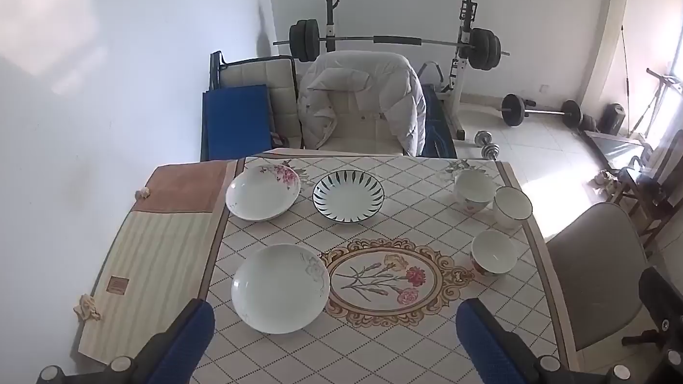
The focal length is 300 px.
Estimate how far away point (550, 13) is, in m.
1.597
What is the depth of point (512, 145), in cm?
202.7
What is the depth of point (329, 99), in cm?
128.0
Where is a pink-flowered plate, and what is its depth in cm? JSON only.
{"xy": [262, 192], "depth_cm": 80.9}
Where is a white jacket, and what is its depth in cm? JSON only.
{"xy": [360, 102], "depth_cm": 128.0}
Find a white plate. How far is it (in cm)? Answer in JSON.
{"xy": [280, 288], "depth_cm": 62.0}
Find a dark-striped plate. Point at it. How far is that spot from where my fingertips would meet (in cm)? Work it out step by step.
Where the fingertips would meet: pixel (333, 291), depth ≈ 13.1 cm
Dark-striped plate: pixel (349, 196), depth ≈ 78.1 cm
Forward = object depth - fingertip depth = 78.1 - 13.1 = 65.0 cm
Right of the fingertips ≈ 3.9 cm
Down from the fingertips ≈ -8.3 cm
Total distance = √(forward² + right² + down²) = √(65.0² + 3.9² + (-8.3)²) = 65.6 cm
